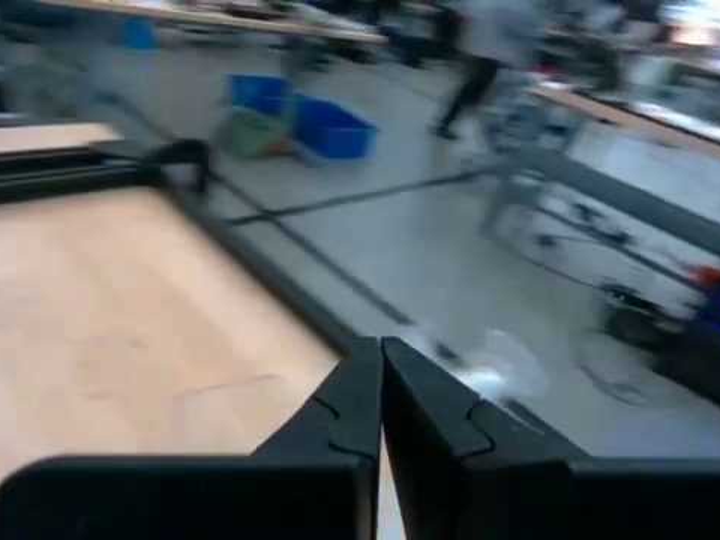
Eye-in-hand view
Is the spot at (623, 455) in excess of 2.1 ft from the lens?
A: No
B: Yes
B
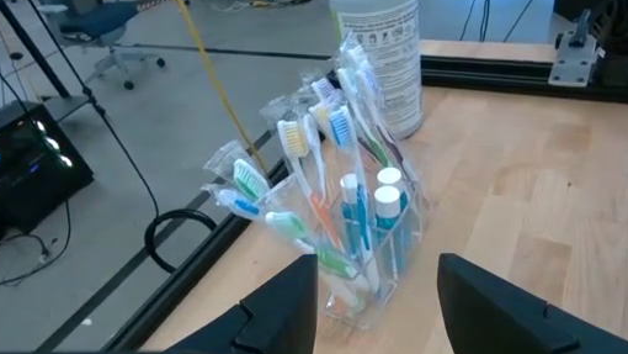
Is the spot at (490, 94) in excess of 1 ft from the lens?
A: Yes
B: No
A
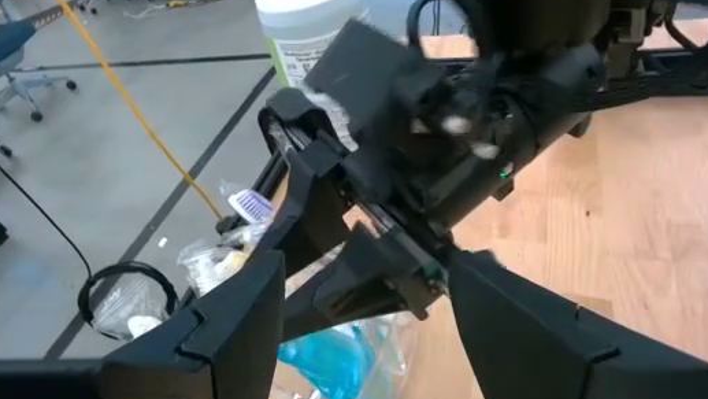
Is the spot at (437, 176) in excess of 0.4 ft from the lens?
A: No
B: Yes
B
